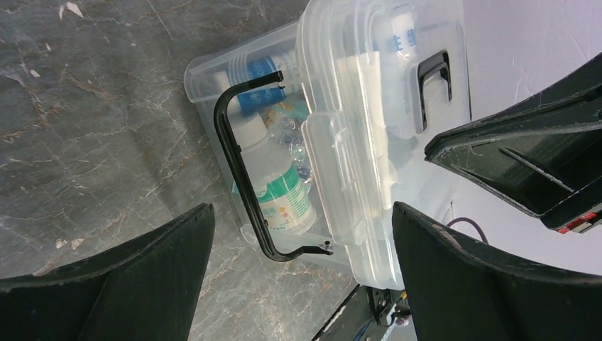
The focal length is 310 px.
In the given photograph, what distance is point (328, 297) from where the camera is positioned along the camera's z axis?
1.163 ft

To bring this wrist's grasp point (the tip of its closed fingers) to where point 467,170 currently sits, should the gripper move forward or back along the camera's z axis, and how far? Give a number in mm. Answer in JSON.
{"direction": "forward", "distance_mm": 22}

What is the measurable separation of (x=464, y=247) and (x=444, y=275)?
1.1cm

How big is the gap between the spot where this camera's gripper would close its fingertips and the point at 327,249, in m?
0.05

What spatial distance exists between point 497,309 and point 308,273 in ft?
0.90

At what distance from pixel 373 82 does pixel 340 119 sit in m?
0.03

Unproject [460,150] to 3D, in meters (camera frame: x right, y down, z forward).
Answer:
(0.081, -0.011, 0.161)

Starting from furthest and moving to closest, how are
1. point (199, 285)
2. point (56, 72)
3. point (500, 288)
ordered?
point (56, 72) → point (199, 285) → point (500, 288)

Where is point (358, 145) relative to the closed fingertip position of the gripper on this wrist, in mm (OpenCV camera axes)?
(27, -31, 0)

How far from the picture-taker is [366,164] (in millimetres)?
155

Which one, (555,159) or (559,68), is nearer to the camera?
(555,159)

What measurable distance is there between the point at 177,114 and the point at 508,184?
21.6cm

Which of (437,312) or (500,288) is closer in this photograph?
(500,288)

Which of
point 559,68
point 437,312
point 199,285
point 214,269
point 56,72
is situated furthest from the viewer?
point 559,68

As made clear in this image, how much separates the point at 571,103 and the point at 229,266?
0.24 meters

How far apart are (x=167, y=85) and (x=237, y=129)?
5.5cm

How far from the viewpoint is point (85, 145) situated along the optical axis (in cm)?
17.1

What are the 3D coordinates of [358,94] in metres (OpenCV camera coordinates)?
(0.024, -0.036, 0.144)

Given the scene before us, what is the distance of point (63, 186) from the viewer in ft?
0.54

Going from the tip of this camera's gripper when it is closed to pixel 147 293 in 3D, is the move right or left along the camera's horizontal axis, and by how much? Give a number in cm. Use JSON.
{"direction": "left", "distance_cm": 4.2}

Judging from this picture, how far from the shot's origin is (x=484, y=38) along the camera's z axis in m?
0.56

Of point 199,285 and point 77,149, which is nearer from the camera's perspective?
point 199,285

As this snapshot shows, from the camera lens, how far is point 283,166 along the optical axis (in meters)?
0.23

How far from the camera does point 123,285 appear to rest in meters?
0.07

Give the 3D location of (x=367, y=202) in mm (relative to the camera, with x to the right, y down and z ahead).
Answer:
(32, 16, 159)

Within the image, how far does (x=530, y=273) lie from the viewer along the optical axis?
6.6 cm

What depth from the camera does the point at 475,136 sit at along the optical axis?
15.8cm
